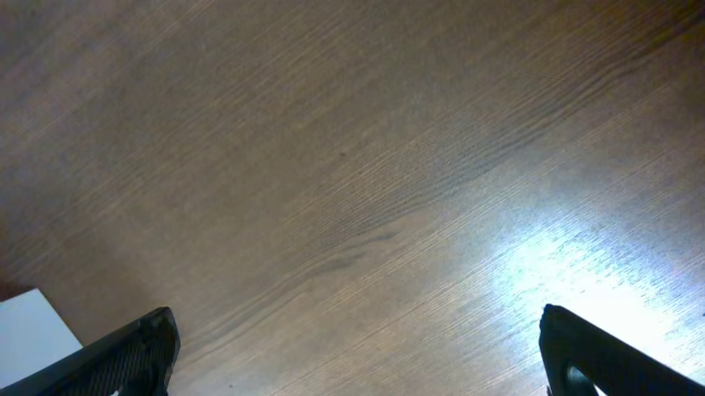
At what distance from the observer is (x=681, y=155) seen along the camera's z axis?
1.093 feet

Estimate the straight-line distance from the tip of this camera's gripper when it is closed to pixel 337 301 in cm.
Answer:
27.1

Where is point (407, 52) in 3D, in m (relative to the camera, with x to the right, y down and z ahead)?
(0.053, -0.134, 0.329)

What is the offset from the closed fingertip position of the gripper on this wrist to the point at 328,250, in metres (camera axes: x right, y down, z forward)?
(-0.020, 0.018, 0.256)

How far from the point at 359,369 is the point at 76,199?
1.083ft

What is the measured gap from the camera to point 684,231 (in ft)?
1.12

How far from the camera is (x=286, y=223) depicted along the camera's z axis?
0.35 meters

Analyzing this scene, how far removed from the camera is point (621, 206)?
1.113 feet

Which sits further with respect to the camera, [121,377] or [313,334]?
[313,334]

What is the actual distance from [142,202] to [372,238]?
229 millimetres

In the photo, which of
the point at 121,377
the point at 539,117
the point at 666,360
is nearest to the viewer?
the point at 121,377

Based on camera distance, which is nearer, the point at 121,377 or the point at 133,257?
the point at 121,377

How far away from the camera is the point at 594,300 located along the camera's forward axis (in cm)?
35.0

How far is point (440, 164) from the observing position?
339mm

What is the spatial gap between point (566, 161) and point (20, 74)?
0.53 metres

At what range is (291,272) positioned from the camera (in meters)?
0.35

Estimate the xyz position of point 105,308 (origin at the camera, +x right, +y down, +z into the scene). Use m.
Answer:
(-0.250, 0.115, 0.362)

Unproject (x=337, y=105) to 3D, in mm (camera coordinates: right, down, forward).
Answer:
(-11, -86, 336)

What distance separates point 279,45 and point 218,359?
1.042 feet

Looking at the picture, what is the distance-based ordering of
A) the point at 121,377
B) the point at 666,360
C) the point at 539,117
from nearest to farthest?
the point at 121,377 < the point at 539,117 < the point at 666,360

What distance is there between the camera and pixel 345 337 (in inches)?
14.16

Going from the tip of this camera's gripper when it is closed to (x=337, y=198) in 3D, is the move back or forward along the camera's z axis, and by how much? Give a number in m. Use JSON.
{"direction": "forward", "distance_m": 0.250}

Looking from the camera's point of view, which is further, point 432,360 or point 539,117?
point 432,360

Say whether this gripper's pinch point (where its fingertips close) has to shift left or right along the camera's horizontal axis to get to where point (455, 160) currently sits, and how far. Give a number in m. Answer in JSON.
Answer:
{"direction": "right", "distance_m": 0.101}

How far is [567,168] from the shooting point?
1.105ft

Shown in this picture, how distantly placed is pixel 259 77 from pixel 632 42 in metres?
0.34
